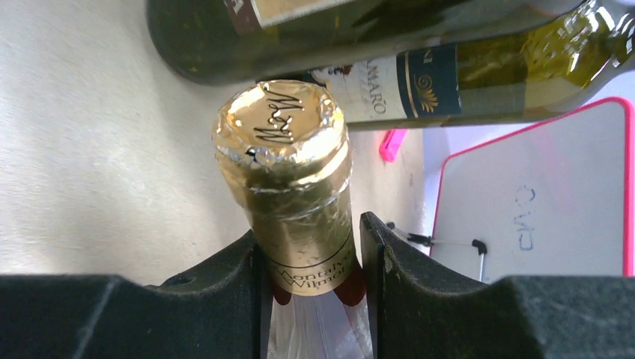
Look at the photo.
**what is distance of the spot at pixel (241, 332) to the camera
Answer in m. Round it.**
0.07

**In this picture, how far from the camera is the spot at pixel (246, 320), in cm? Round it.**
8

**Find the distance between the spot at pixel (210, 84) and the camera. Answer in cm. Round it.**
20

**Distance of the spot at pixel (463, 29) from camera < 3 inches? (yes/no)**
No.

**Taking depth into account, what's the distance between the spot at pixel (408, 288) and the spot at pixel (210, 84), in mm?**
181

